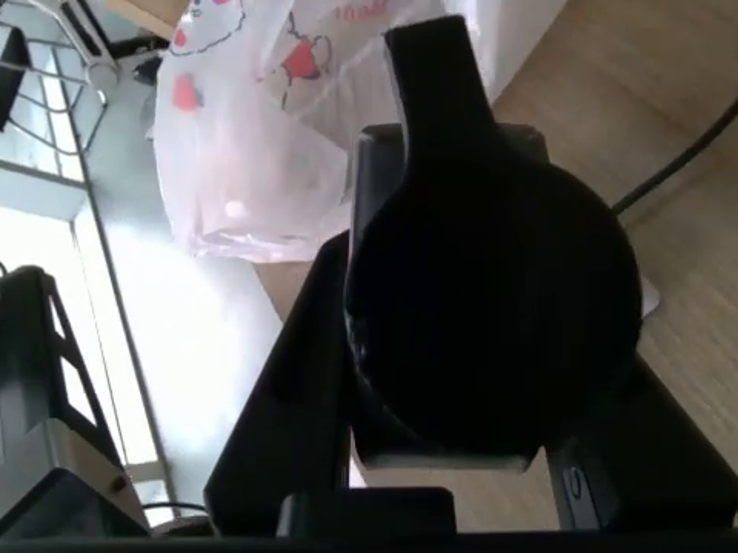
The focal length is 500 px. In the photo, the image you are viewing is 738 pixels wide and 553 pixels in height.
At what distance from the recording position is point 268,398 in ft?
0.277

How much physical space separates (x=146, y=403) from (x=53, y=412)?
5.263 feet

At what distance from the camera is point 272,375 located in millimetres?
88

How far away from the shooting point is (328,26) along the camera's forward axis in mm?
405

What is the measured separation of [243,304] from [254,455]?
5.303 feet

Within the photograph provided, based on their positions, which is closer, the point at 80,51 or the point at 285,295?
the point at 285,295

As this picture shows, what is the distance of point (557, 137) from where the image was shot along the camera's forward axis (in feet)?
0.940

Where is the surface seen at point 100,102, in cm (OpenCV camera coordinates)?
(-141.4, -92.3, 269.2)

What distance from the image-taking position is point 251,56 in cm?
37.8

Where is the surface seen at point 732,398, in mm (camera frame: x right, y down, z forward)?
(159, 54, 212)

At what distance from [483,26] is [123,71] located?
1.785 m

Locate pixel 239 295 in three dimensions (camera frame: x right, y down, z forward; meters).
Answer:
(-0.424, 0.063, 1.664)

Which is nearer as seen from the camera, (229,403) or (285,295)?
(285,295)

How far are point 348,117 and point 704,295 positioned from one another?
0.280m

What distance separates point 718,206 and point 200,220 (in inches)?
13.27

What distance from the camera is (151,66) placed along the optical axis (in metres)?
1.761

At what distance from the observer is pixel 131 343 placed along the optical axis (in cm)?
205.8

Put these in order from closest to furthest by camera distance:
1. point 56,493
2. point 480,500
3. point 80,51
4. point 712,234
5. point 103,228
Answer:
point 712,234, point 480,500, point 56,493, point 80,51, point 103,228

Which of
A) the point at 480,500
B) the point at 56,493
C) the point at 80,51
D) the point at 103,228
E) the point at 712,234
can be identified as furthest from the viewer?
the point at 103,228

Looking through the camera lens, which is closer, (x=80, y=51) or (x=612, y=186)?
(x=612, y=186)

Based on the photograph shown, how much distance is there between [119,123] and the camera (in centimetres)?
253.6

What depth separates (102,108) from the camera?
2.678 m

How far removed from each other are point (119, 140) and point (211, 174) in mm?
2435
